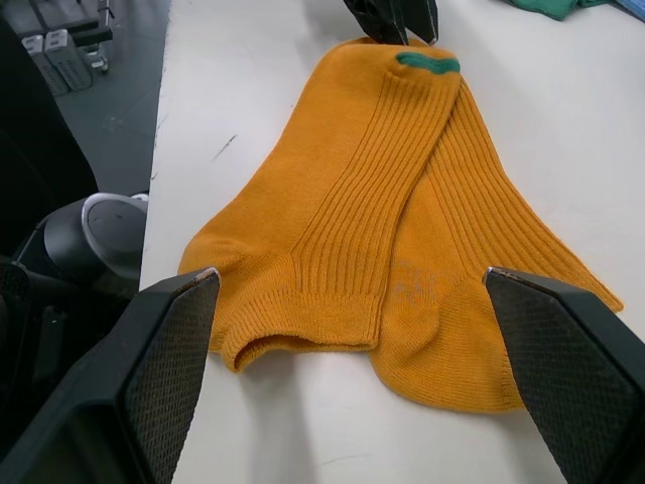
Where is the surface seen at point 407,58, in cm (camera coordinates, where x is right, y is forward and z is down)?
(4.7, 21.0, -9.8)

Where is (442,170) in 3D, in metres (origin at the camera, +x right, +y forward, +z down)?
(0.057, 0.185, -0.033)

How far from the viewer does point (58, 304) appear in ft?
0.86

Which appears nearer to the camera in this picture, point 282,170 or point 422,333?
point 422,333

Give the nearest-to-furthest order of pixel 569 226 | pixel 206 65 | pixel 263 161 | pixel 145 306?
1. pixel 145 306
2. pixel 569 226
3. pixel 263 161
4. pixel 206 65

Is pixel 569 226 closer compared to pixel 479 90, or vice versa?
pixel 569 226

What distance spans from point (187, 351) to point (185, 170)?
149mm

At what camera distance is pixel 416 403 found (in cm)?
13.6

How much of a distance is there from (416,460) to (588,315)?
8.4cm

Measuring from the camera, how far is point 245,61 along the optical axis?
260 millimetres

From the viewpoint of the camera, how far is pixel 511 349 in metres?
0.09

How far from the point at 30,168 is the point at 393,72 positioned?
0.54 meters

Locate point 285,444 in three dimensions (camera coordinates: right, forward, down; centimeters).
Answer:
(-1.2, 13.4, 7.0)

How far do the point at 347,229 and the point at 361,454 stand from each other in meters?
0.09

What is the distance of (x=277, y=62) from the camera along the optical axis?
256 millimetres

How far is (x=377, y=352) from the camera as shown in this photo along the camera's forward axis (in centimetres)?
14.2

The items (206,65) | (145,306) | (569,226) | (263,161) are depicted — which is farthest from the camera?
(206,65)

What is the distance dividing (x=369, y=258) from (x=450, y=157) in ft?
0.23

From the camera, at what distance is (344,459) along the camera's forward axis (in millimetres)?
130

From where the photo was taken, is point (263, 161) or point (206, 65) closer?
point (263, 161)

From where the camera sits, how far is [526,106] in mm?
211

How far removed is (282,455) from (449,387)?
0.06 m

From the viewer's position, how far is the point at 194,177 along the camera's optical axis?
8.10 inches
